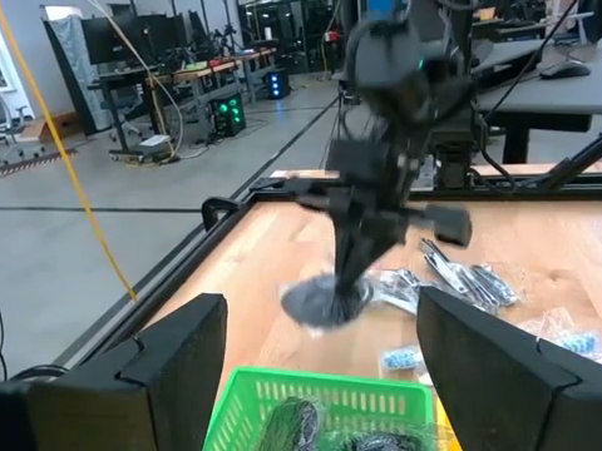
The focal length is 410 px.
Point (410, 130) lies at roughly 382 millimetres from the camera.
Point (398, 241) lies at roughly 387 millimetres from the camera.
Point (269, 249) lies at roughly 623 millimetres from the camera.
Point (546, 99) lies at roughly 982 millimetres from the camera.
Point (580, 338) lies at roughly 378 millimetres from the camera.
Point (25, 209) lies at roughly 3615 millimetres from the camera.
